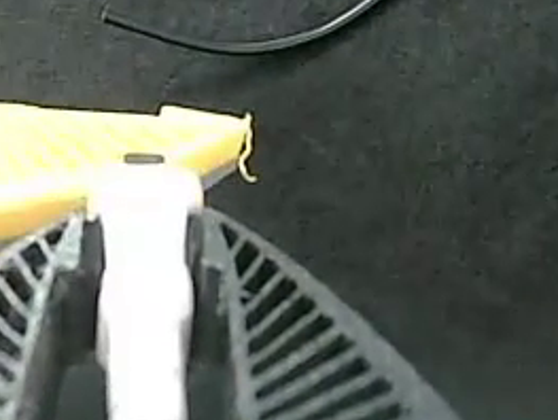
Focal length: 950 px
In camera coordinates, the spot at (x=221, y=35) has a depth of 254 millimetres.
For the spot at (x=480, y=291) versus the spot at (x=83, y=58), closer to the camera is the spot at (x=480, y=291).
The estimated distance from the spot at (x=181, y=287) to the spot at (x=480, y=291) is 120 millimetres.
